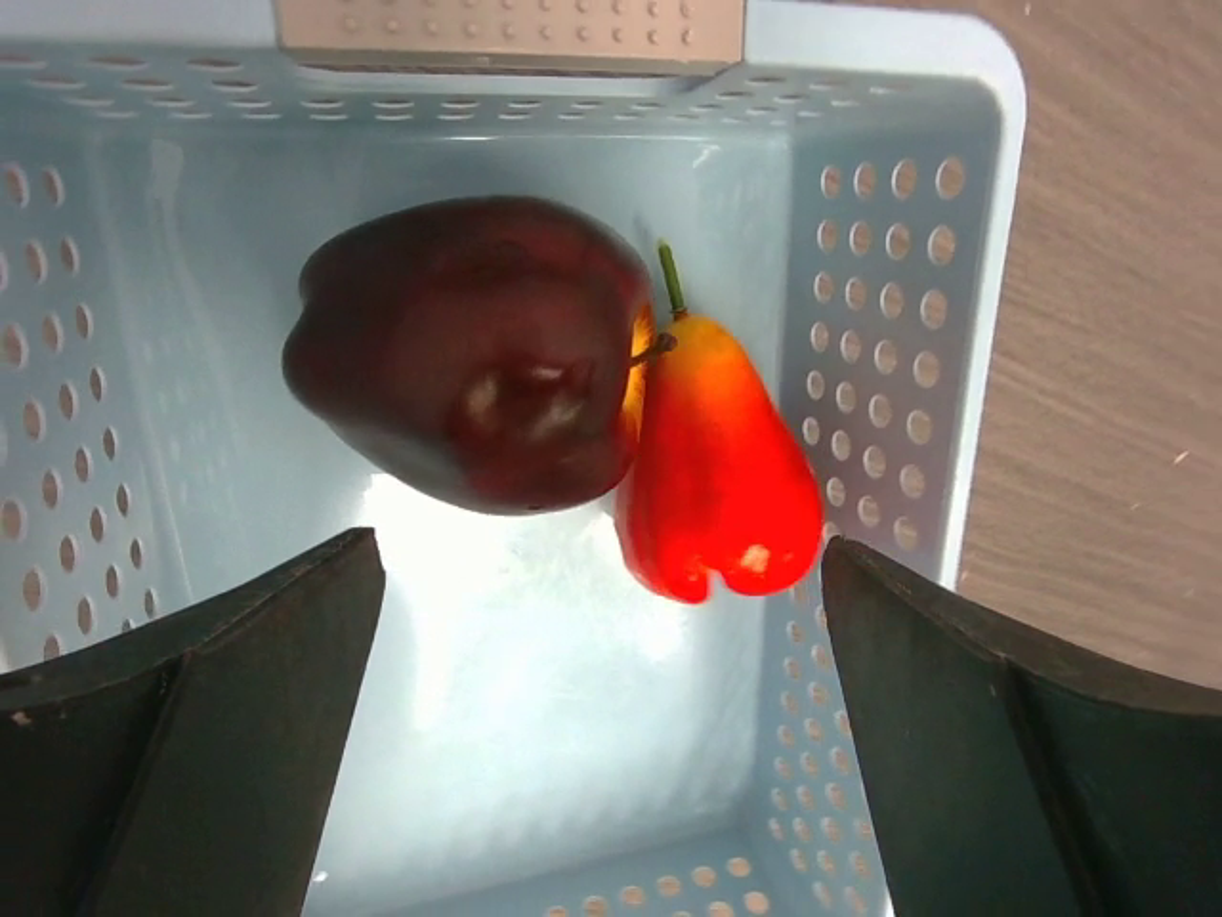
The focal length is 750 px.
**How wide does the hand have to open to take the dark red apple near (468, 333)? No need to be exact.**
approximately 0.08m

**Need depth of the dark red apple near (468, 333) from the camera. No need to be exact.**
approximately 0.15m

